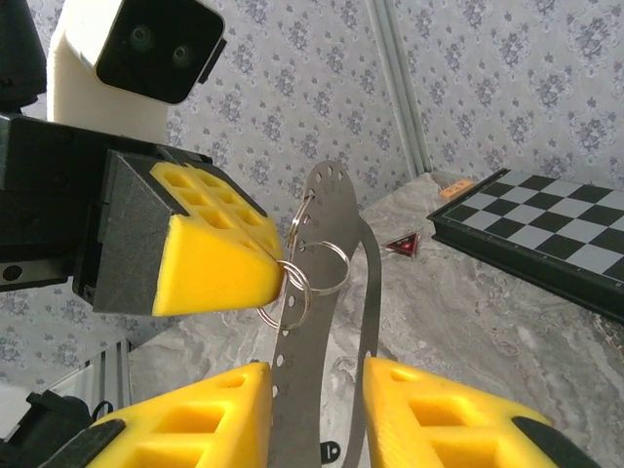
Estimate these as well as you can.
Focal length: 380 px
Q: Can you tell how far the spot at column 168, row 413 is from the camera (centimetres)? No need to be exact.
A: 7
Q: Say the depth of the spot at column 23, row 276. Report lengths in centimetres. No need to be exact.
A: 14
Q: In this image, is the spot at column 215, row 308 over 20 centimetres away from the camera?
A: nope
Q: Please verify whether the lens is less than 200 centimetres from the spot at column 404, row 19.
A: yep
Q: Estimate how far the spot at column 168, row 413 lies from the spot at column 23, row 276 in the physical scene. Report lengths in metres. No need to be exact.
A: 0.11
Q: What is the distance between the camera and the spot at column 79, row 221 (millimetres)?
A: 146
